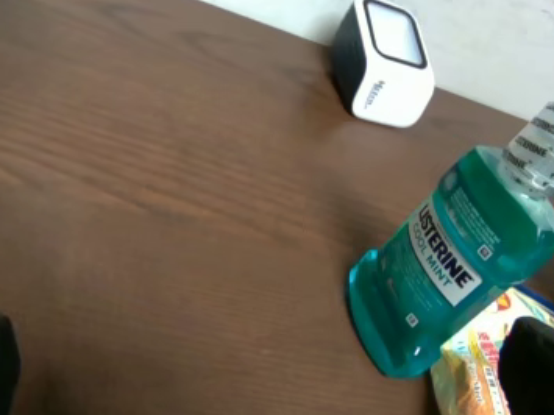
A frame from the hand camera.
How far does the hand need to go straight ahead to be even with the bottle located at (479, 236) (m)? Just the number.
0.134
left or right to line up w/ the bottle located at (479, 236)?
right
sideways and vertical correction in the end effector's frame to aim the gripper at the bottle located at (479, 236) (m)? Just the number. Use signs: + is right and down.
0.108, 0.065
